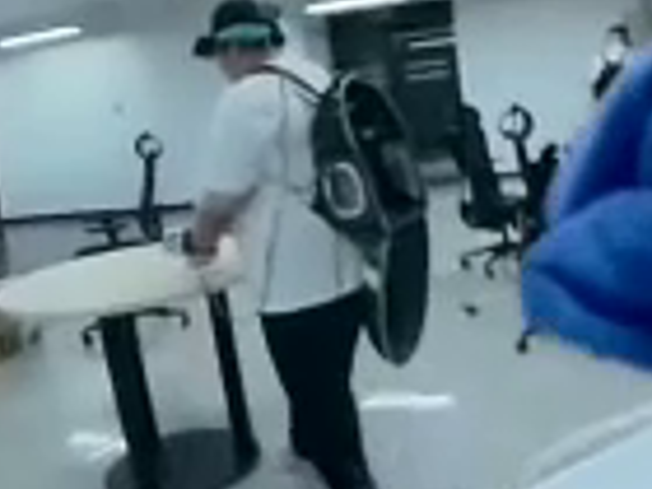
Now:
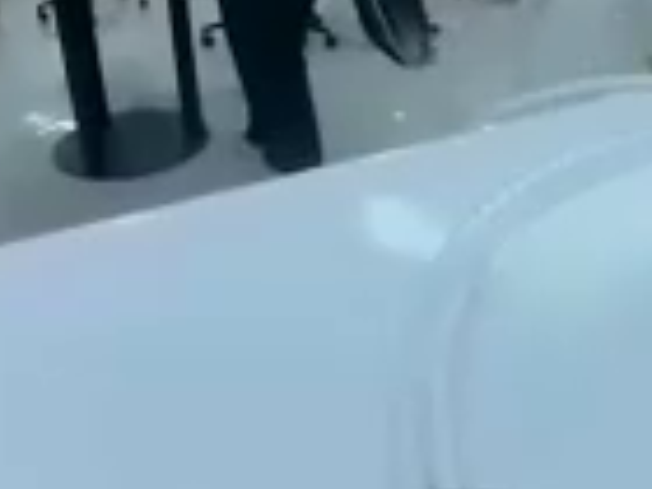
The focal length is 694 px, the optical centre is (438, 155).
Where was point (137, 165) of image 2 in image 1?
[189, 488]
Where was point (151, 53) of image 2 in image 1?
[197, 372]
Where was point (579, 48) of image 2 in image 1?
hidden
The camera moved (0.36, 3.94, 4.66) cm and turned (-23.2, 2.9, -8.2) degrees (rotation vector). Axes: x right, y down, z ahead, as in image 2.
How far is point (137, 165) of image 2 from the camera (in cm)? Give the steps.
Match in image 1: (189, 488)
Lens distortion: too large to triangulate
Depth ≈ 221.9 cm
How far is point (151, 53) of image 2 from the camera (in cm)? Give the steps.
Match in image 1: (197, 372)
Lens distortion: too large to triangulate
Depth ≈ 324.1 cm
